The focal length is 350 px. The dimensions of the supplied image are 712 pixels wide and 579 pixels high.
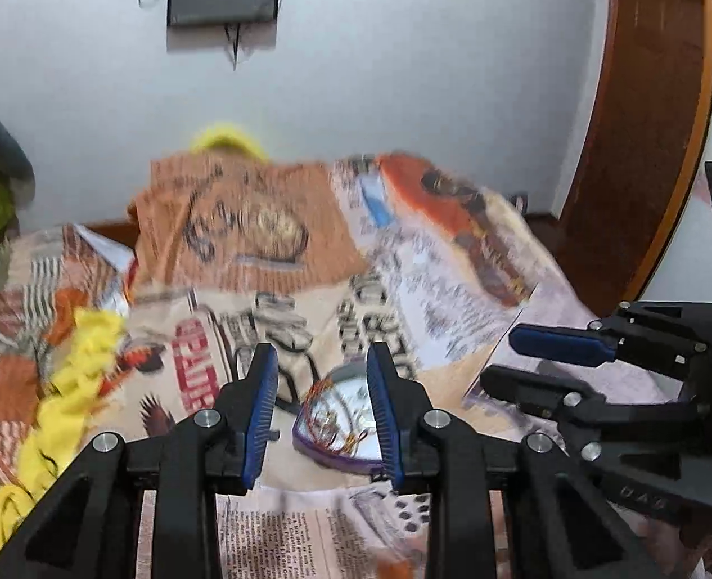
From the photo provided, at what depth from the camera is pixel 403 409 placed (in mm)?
90

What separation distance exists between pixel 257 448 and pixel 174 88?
1.380 metres

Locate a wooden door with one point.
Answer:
[649,101]

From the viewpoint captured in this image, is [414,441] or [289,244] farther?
[289,244]

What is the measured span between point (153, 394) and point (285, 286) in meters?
0.285

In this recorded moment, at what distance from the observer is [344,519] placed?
0.225 meters

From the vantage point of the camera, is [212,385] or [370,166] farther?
[370,166]

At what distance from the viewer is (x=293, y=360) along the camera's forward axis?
0.334 meters

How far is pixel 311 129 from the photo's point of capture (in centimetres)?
131.3

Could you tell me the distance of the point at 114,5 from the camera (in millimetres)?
689

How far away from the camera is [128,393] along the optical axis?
26.5 cm

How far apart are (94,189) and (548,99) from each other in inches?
93.25

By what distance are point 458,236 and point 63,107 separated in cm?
147.5

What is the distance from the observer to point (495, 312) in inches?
16.09

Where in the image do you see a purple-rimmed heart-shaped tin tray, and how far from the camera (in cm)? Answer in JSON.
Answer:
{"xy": [323, 453], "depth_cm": 25.2}

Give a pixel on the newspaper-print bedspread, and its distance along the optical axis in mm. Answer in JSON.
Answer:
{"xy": [436, 270], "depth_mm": 484}

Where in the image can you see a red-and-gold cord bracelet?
(323,413)

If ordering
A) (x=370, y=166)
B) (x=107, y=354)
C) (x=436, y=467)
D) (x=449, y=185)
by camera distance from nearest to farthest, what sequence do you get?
(x=436, y=467) → (x=107, y=354) → (x=449, y=185) → (x=370, y=166)

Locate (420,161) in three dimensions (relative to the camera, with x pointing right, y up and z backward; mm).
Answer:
(167, 319, -818)

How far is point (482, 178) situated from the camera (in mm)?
1759

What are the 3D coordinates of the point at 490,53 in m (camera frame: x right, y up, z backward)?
(0.679, 1.107, -1.288)
